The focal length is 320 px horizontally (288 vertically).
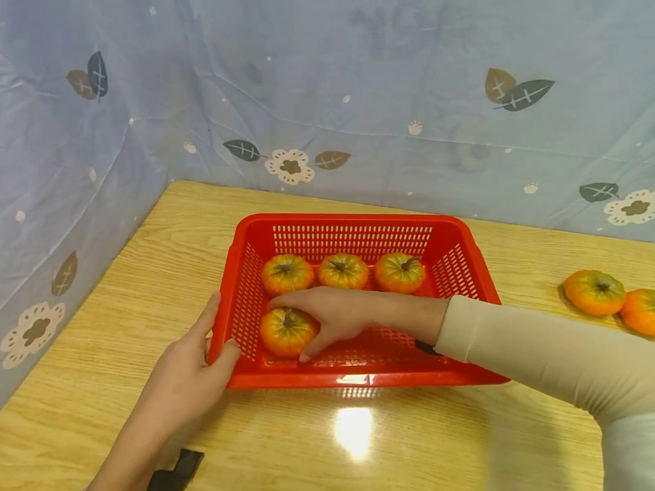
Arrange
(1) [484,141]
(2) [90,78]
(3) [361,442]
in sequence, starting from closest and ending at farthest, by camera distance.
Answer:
(3) [361,442]
(2) [90,78]
(1) [484,141]

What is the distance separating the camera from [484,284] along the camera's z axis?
1.351 feet

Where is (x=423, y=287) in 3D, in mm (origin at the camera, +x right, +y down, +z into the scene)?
(158, 76, 518)

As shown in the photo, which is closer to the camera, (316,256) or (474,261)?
(474,261)

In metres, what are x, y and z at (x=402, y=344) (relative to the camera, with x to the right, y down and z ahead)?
(0.110, 0.161, 0.466)

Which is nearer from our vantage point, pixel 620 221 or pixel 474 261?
pixel 474 261

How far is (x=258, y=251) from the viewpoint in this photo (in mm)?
491

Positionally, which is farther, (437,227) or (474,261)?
(437,227)

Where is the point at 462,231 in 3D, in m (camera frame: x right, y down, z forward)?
(0.201, -0.023, 0.470)

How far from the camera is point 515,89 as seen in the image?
1.399 ft

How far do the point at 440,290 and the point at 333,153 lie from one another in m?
0.311

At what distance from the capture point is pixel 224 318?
378 millimetres

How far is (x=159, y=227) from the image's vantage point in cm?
59.3

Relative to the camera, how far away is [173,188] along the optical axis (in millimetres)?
663

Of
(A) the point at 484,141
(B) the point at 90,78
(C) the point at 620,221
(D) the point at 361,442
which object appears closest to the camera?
(D) the point at 361,442

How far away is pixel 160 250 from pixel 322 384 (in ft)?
1.209

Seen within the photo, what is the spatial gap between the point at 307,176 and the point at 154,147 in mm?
277

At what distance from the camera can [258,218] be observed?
0.471 metres

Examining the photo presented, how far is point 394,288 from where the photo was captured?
0.472 m

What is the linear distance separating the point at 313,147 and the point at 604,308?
540mm

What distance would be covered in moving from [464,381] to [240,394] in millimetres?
304

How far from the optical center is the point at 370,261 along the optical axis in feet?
1.753

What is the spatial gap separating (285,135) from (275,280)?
10.84 inches
